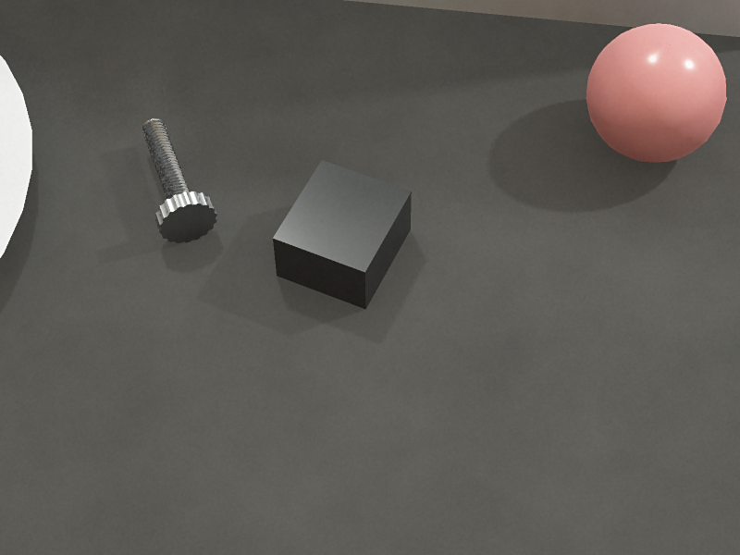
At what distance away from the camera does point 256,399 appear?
549 mm

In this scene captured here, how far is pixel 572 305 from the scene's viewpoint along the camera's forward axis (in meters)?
0.573

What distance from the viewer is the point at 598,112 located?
590 mm

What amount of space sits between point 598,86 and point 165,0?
21.3 cm

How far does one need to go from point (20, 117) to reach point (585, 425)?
0.876 ft

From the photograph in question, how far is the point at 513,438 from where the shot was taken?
1.766 feet

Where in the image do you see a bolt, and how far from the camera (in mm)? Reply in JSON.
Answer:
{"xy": [180, 204], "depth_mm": 574}

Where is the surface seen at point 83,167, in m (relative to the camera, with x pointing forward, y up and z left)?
(0.616, 0.046, 0.121)

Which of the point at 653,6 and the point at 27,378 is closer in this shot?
the point at 27,378

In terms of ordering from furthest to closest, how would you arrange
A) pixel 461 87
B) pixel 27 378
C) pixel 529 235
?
pixel 461 87, pixel 529 235, pixel 27 378

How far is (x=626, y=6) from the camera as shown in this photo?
652 millimetres

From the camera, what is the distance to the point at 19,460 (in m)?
0.535

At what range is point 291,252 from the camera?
564 millimetres

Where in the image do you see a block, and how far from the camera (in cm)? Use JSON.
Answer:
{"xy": [342, 234], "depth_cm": 56.3}

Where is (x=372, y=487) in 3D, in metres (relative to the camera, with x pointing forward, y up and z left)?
(0.527, -0.076, -0.001)

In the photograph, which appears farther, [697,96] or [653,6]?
[653,6]

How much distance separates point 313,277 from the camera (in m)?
0.572

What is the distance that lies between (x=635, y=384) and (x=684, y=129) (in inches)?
4.18
